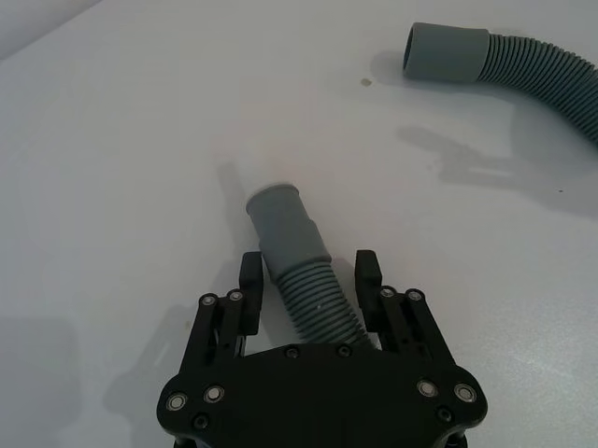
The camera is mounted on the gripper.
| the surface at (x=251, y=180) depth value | 193 mm. |
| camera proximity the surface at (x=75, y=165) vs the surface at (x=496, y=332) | The surface at (x=496, y=332). |
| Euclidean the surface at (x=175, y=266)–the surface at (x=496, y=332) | 148 mm. |
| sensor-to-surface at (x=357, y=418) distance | 88 mm. |
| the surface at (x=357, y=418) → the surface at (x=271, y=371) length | 26 mm. |
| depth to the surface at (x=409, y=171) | 193 mm. |
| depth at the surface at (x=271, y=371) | 101 mm. |
